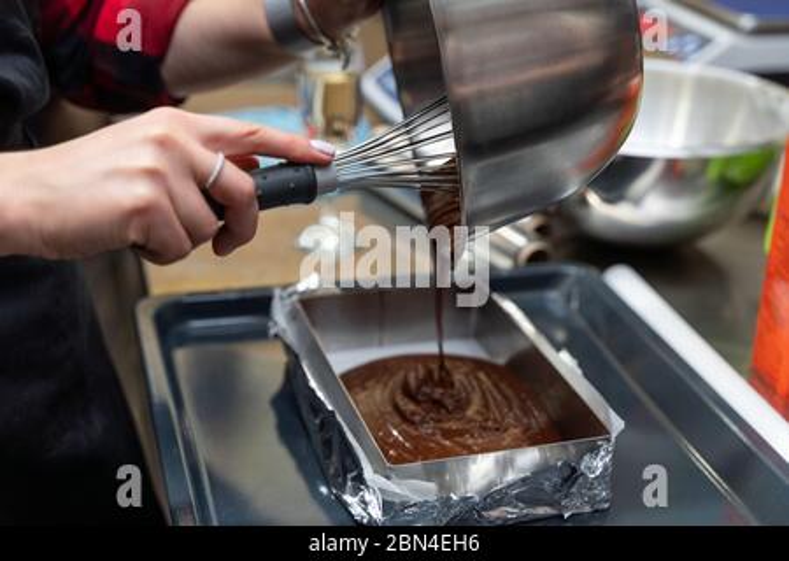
> need width of the metal baking pan near <454, 477>
Use centimeters.
16.0 cm
> depth of the metal baking pan near <454, 477>
Use centimeters.
96.4 cm
